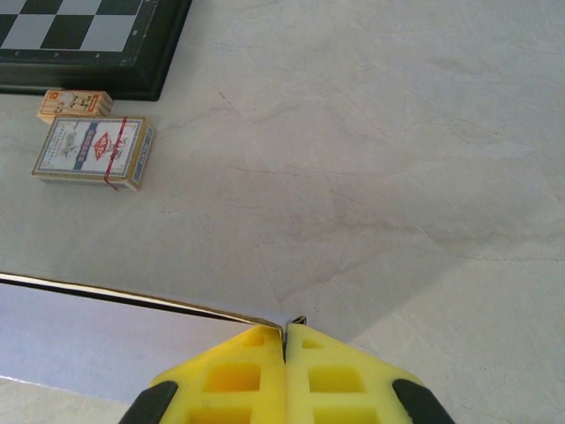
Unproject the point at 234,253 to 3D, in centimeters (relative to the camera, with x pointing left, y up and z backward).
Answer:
(3.2, -2.9, -25.2)

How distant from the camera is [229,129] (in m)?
0.292

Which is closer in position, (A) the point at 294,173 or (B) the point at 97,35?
(A) the point at 294,173

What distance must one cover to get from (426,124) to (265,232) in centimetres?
15.2

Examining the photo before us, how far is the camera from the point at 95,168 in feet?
0.893

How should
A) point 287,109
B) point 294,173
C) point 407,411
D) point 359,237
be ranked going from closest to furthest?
point 407,411
point 359,237
point 294,173
point 287,109

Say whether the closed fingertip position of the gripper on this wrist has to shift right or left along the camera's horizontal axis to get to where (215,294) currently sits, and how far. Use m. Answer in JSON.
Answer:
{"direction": "left", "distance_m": 0.045}

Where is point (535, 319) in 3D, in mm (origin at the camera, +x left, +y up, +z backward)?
(-158, -65, -211)

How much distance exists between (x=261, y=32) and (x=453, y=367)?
12.41 inches

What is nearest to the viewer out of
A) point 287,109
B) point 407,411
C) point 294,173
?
point 407,411

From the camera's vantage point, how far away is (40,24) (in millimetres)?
310

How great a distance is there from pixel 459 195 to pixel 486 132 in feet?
0.190

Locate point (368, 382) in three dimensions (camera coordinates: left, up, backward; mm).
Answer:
(-17, -31, -63)

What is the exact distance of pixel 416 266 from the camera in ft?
0.761

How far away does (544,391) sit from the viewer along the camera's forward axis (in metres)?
0.197

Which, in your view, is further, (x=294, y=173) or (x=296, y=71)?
(x=296, y=71)

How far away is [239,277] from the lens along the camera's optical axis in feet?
0.803

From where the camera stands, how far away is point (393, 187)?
25.4cm

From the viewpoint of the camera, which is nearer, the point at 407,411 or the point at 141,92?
the point at 407,411

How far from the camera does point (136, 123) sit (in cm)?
28.3

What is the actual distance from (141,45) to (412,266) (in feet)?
0.893

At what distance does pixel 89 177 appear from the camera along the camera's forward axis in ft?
0.887

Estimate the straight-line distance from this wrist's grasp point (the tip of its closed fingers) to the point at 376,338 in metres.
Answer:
0.147

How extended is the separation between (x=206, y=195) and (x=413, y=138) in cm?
16.7

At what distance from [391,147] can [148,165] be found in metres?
0.197

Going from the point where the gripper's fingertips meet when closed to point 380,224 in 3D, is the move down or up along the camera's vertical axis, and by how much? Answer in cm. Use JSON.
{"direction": "up", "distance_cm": 2.7}

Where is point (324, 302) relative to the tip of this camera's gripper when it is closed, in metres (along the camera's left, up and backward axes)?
(-0.029, -0.024, -0.138)
